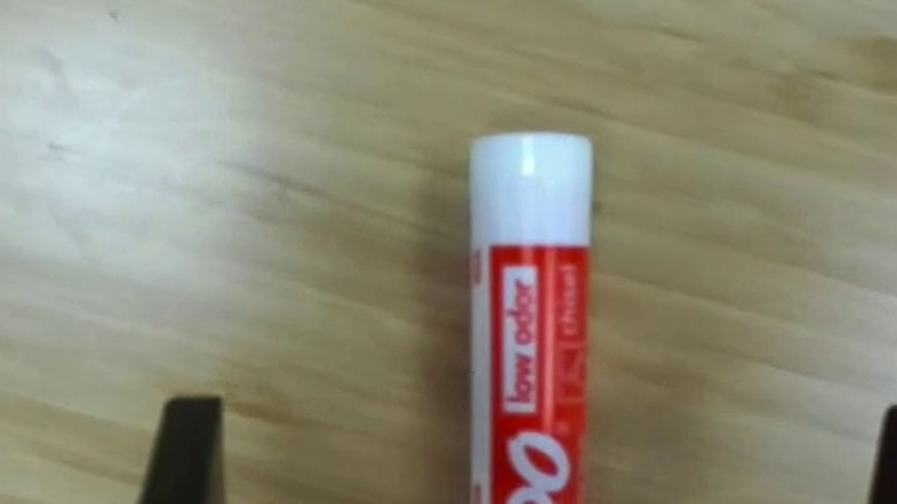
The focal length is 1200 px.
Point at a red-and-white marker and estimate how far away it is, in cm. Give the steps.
Position in the image: (531, 167)
Edge pixels: (472, 425), (585, 425)
Size in the image = 585 - 472 = 113 px
Real size ≈ 1.7 cm
Distance from the camera = focal length · real size / size in the image = 1200 · 1.7 / 113 = 18.1 cm
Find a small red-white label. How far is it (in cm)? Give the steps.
Position in the image: (537, 274)
Edge pixels: (489, 461), (581, 462)
Size in the image = √((581 - 489)² + (462 - 461)²) = 92 px
Real size ≈ 1.4 cm
Distance from the camera = focal length · real size / size in the image = 1200 · 1.4 / 92 = 18.3 cm
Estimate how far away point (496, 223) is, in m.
0.175
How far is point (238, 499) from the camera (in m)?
0.196
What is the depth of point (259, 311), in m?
0.195
